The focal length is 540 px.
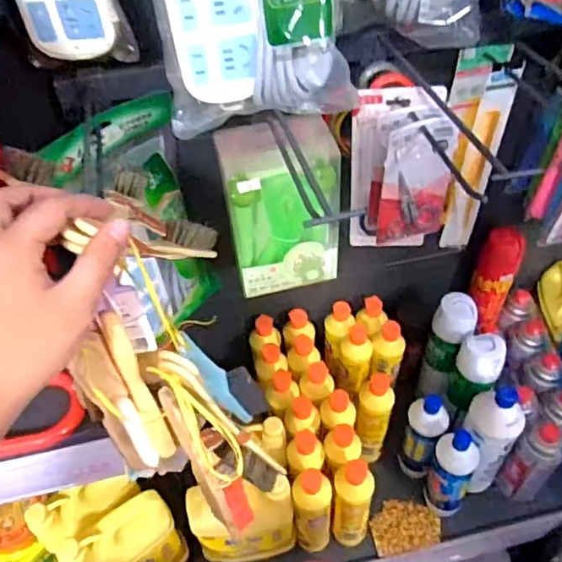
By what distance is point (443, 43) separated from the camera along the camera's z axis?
498 millimetres

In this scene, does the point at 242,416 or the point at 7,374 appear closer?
the point at 7,374

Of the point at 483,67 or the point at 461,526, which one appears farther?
the point at 461,526

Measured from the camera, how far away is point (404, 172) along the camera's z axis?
0.525 meters

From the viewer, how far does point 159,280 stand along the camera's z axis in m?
0.673

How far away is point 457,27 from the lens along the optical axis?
486 millimetres

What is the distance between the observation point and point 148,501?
73.1cm

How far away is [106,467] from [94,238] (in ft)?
0.982

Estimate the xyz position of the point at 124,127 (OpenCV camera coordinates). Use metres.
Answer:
(-0.163, -0.161, 0.553)

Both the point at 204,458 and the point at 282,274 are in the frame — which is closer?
the point at 204,458

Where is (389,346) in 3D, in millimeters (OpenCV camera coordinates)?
(175, 106, 881)

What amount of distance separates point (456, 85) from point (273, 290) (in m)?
0.313

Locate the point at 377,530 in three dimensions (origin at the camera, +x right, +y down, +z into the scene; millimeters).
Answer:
(156, 404, 884)

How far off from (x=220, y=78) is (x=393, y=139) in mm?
168

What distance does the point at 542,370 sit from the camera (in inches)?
34.21

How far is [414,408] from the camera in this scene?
0.837 metres

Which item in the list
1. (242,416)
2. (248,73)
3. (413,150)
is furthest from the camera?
(242,416)

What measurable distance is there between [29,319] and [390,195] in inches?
14.81

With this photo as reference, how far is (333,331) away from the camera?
2.995 feet

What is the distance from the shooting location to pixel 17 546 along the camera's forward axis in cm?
78.3

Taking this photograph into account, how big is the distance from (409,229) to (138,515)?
1.695 feet

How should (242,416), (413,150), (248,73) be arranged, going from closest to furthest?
(248,73), (413,150), (242,416)

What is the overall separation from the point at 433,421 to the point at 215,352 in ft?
1.137
